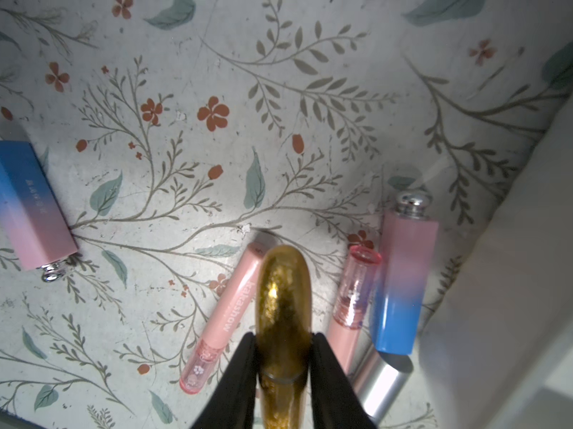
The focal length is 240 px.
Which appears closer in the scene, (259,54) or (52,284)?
(259,54)

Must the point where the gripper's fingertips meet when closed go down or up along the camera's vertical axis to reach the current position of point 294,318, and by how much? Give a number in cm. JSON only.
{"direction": "up", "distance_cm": 1.8}

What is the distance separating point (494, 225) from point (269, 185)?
0.392ft

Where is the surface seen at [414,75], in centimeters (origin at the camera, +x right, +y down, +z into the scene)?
(6.2, -6.3, 11.6)

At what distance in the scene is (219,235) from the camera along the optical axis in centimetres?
14.6

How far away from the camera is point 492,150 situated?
0.393ft

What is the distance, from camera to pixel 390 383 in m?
0.14

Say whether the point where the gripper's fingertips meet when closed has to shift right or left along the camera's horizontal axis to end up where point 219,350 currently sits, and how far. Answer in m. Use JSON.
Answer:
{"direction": "left", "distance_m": 0.042}

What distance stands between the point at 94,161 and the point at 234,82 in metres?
0.10

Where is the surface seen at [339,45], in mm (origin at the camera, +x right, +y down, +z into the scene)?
(26, -77, 116)

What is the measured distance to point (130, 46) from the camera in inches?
4.96

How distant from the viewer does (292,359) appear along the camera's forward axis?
0.08 meters

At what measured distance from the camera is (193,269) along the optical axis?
0.502 ft

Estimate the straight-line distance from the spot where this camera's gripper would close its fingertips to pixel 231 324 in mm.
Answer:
58

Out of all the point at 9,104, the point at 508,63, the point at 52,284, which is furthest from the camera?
the point at 52,284

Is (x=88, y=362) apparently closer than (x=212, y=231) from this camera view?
No

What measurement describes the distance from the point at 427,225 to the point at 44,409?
1.015 feet

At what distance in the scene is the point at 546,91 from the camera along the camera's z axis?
0.366 ft

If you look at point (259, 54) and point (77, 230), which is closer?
point (259, 54)

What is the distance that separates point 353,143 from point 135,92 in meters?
0.12

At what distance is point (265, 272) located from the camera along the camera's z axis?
0.259ft

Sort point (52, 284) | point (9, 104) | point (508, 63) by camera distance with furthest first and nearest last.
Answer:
point (52, 284) > point (9, 104) > point (508, 63)

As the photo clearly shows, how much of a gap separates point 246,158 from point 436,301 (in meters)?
0.13

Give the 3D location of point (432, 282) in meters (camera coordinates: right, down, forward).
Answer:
(0.084, 0.036, 0.139)

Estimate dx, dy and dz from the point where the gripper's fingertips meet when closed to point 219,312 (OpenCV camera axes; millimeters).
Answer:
(-39, 4, 44)

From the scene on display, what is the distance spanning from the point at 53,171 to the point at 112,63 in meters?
0.07

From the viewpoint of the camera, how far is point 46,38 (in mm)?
130
